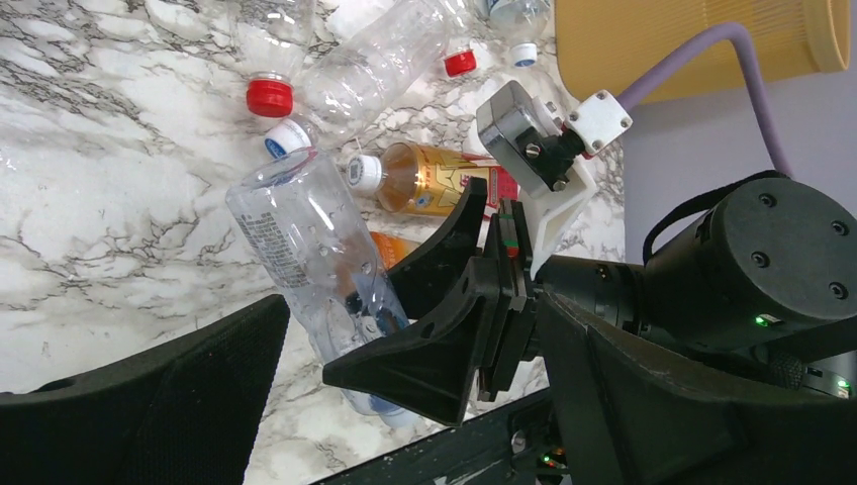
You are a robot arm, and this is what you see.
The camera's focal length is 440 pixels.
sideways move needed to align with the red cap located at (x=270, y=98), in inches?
4.2 inches to the left

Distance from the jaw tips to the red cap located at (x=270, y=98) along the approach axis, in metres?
0.199 metres

